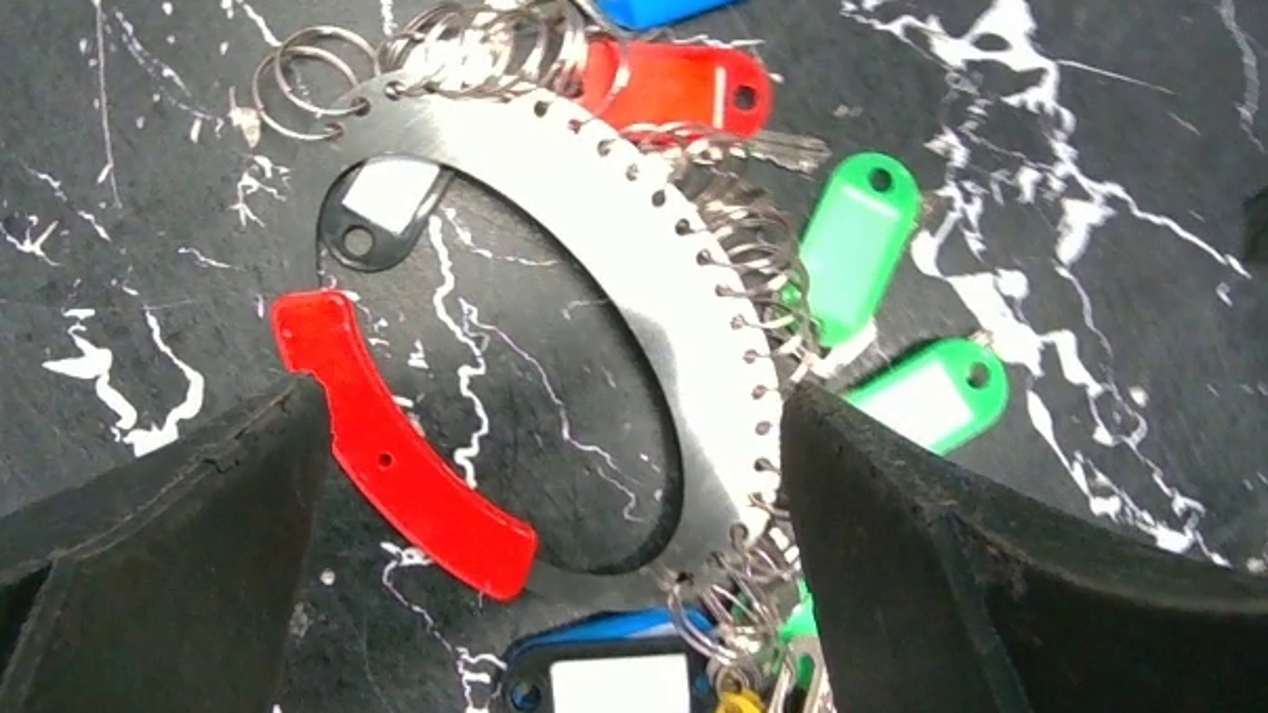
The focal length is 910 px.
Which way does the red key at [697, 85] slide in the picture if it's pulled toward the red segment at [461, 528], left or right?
Left
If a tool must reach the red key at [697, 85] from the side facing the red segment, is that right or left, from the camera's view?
Left
